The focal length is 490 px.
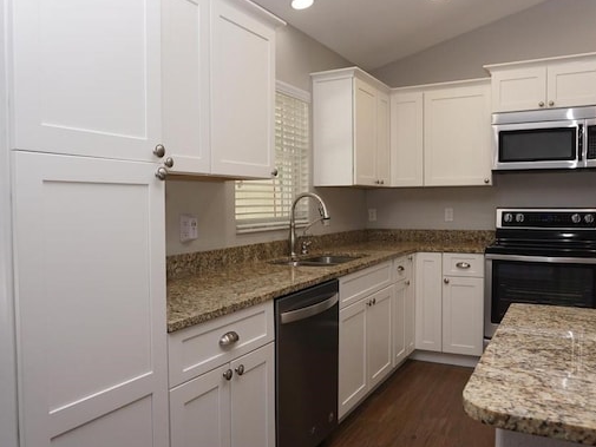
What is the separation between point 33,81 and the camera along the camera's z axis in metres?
1.14

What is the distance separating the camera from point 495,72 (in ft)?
12.0

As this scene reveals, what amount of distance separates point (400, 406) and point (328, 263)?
3.24 ft

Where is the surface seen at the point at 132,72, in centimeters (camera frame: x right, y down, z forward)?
(-47, -43, 142)

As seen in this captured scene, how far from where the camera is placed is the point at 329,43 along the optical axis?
374 centimetres

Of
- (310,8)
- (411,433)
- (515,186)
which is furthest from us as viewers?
(515,186)

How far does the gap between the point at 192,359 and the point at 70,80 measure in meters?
0.90

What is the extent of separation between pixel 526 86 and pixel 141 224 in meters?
3.18

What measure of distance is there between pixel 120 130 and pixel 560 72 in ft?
10.6

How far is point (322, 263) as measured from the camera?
10.4 feet

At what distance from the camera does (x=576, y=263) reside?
130 inches

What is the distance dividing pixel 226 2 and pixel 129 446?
5.57ft

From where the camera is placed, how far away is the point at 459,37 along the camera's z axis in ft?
13.8

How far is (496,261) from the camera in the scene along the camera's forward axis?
3.54m

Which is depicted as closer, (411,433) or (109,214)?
(109,214)

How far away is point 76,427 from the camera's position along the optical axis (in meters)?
1.22

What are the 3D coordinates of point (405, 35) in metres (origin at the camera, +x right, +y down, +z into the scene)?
(0.86, -1.50, 3.94)

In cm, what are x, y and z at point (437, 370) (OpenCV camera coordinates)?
(106, 112, 371)

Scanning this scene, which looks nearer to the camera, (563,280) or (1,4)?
(1,4)

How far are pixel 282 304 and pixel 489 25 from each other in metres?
3.34

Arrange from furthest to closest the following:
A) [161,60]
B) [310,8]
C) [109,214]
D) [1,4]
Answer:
[310,8] → [161,60] → [109,214] → [1,4]

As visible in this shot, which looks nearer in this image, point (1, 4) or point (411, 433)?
point (1, 4)

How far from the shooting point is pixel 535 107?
3545mm
